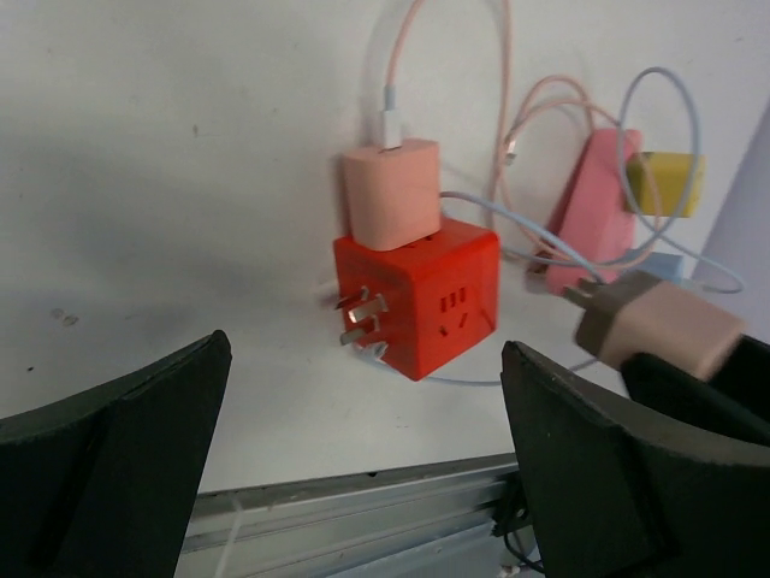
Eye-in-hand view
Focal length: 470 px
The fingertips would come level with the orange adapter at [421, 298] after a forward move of 0.045 m.
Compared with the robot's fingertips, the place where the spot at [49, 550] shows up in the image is lower.
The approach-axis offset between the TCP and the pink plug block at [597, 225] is 0.168 m.
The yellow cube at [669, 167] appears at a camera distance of 0.320 m.
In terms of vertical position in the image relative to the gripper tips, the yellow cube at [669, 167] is further up.
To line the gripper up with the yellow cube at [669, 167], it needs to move 0.200 m to the right.
